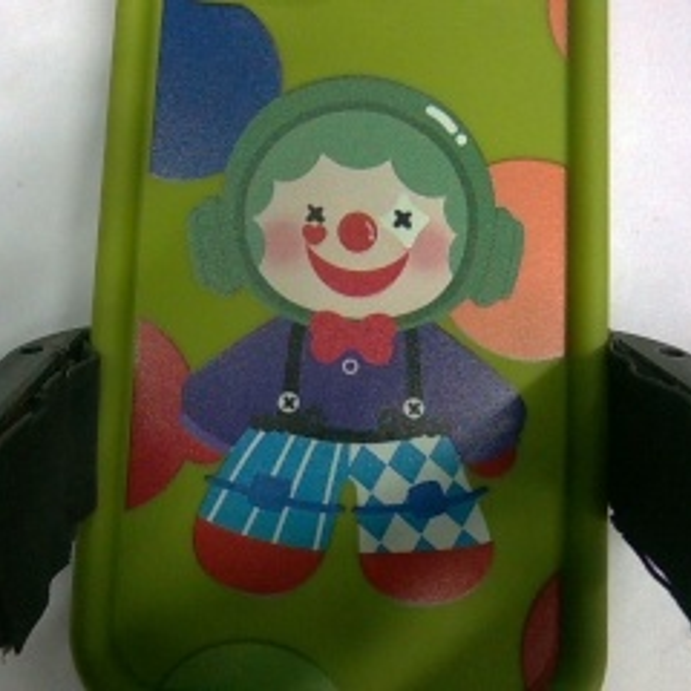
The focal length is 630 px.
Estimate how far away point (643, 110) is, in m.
0.105
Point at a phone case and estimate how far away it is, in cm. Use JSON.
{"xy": [344, 531], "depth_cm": 8.0}
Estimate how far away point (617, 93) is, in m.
0.105
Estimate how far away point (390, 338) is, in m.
0.083
